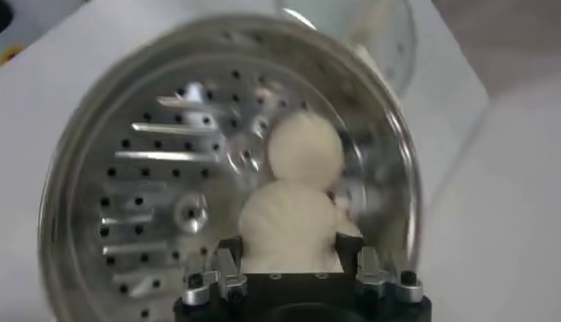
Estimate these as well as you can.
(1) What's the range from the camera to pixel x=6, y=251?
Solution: I'd say 0.337 m.
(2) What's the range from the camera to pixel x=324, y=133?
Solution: I'd say 0.302 m.
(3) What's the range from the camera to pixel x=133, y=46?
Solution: I'd say 0.421 m.
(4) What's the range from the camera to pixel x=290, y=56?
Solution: I'd say 0.308 m.
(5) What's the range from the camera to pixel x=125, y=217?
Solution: I'd say 0.256 m.
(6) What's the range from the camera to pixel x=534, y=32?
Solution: I'd say 0.808 m.
